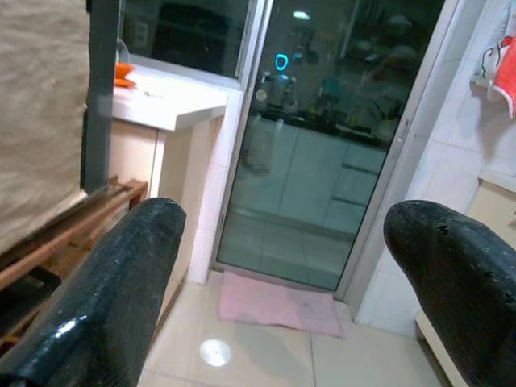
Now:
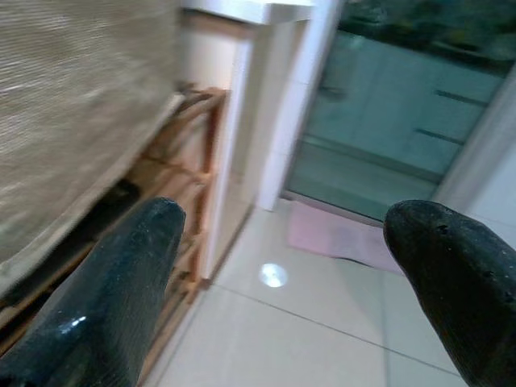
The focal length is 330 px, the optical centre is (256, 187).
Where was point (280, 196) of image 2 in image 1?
[210, 268]
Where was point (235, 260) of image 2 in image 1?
[165, 342]
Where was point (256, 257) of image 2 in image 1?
[188, 336]
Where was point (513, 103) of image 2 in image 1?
[399, 172]
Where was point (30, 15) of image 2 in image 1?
out of view
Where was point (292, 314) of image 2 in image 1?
out of view
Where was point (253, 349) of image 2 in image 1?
out of view
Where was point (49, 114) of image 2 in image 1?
out of view
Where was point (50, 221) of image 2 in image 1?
out of view
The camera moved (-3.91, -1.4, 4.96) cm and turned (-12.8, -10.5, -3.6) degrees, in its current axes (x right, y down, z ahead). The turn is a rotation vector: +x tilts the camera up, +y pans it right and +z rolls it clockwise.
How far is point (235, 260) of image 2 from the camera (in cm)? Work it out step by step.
In image 1: (165, 342)
Lens distortion: small
Without the rotation = (165, 342) rotated by (12.8, 10.5, 3.6) degrees = (226, 252)
Disparity in x = 226 - 235 = -9 px, too small to triangulate
Depth by eye ≈ 110.0 cm
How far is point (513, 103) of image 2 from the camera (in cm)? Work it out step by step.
In image 1: (399, 172)
Lens distortion: small
Without the rotation = (399, 172) rotated by (12.8, 10.5, 3.6) degrees = (488, 103)
Disparity in x = 488 - 513 = -25 px
Pixels from centre = 488 - 256 = 232 px
Depth = (focal length × move right - pixels from centre × move ahead) / disparity = (330 × (-3.91) - 232 × 4.96) / (-25) = (-1290.3 - 1150.72) / (-25) = -2441.02 / (-25) = 97.6 cm
